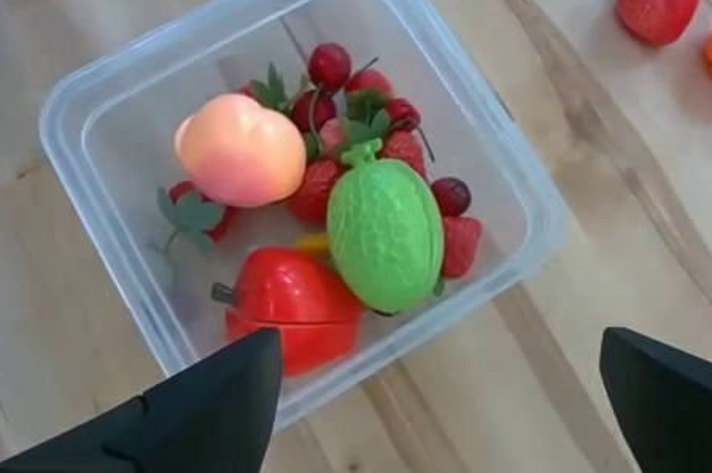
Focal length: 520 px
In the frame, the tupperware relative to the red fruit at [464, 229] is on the left.
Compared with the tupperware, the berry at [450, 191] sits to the right in the photo.
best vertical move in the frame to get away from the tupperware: down
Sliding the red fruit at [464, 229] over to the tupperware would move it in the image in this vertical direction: up.
